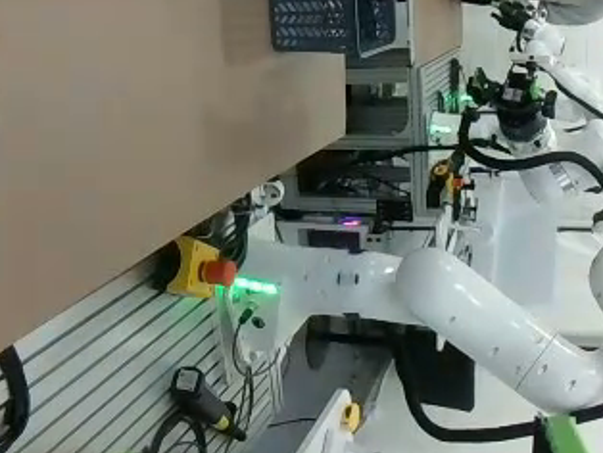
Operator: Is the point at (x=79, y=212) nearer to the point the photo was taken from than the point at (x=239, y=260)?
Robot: yes
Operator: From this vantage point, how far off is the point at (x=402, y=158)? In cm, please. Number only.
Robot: 332.2
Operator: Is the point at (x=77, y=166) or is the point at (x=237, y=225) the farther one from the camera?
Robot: point at (x=237, y=225)
